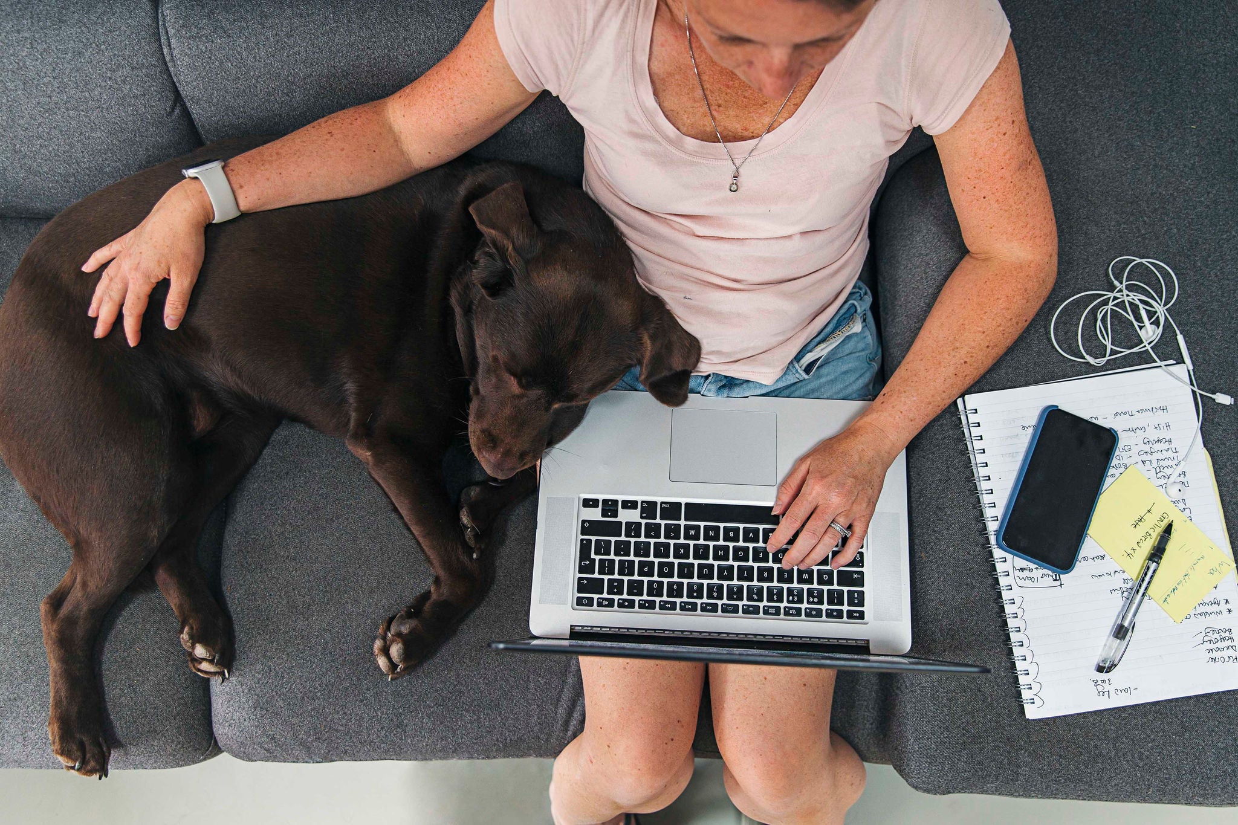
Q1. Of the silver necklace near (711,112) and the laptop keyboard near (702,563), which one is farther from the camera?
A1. The laptop keyboard, by depth.

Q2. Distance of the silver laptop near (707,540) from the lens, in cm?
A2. The camera is 77.5 cm from the silver laptop near (707,540).

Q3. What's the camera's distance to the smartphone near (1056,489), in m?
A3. Looks like 0.760 m.

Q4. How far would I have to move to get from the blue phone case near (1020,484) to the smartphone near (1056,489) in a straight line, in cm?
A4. That's roughly 2.9 cm.

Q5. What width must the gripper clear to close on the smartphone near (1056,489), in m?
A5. It measures about 0.070 m.

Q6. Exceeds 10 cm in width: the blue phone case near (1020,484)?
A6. no

